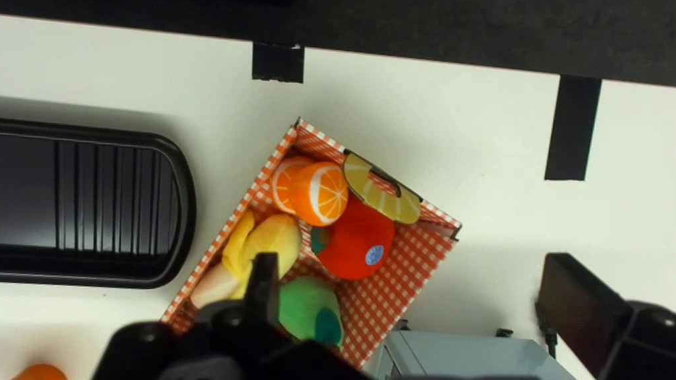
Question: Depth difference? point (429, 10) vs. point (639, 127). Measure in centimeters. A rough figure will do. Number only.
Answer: 66

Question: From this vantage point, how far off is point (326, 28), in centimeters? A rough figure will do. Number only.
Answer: 117

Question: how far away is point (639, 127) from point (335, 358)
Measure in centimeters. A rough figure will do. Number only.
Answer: 57

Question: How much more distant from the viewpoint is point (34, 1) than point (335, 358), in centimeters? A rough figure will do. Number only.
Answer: 90

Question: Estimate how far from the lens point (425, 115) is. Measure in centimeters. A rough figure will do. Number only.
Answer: 50

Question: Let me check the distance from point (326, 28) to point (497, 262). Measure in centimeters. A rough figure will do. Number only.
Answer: 80

